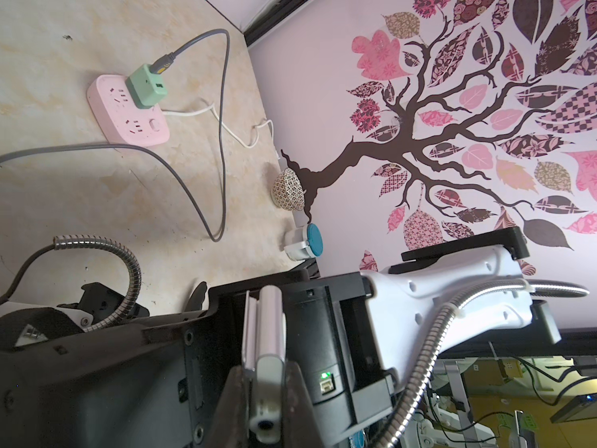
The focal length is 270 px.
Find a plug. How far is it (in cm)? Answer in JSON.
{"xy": [147, 89], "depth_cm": 36.9}
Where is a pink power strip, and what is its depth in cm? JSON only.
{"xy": [128, 124], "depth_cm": 36.9}
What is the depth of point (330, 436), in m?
0.116
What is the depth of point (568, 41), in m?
0.557
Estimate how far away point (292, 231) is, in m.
0.740
